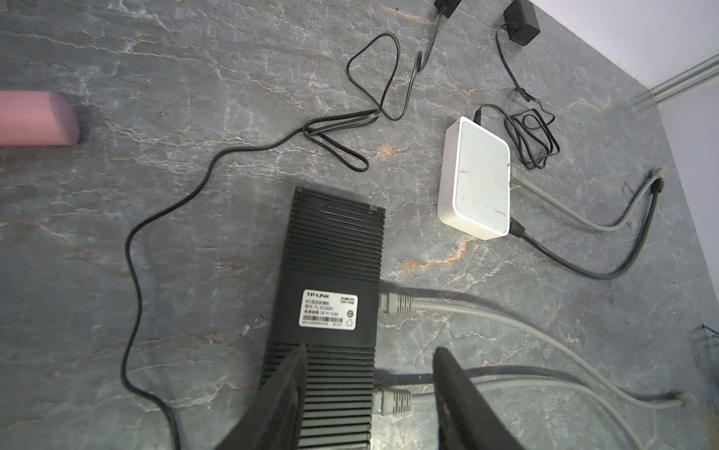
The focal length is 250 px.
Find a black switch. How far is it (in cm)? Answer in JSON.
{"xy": [330, 273], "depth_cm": 16.4}
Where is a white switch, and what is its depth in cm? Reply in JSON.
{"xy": [476, 177], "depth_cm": 24.4}
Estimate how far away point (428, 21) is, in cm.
30.8
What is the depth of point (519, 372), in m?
0.24
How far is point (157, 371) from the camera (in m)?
0.14
